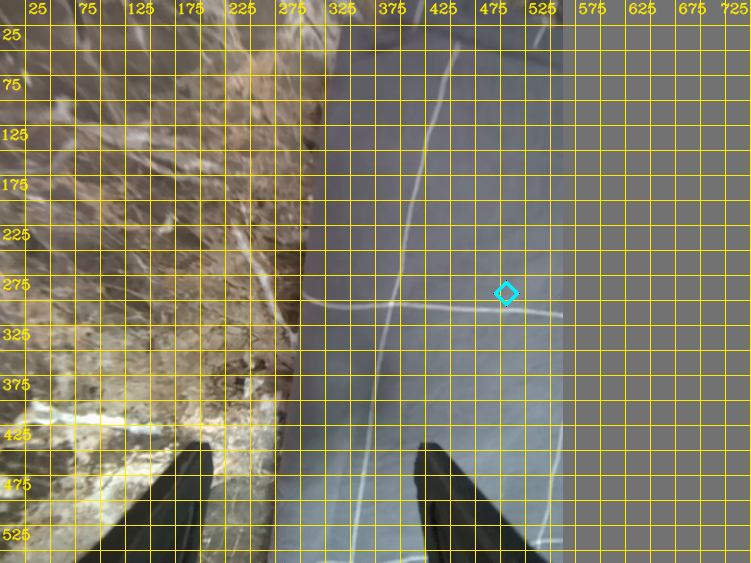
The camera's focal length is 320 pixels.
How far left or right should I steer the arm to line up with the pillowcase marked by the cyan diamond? To be in line with the pillowcase marked by the cyan diamond, the fingertips should slide 6.7 centimeters to the right.
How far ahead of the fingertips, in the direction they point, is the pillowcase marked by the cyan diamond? The axial distance from the jaws to the pillowcase marked by the cyan diamond is 3.4 centimeters.
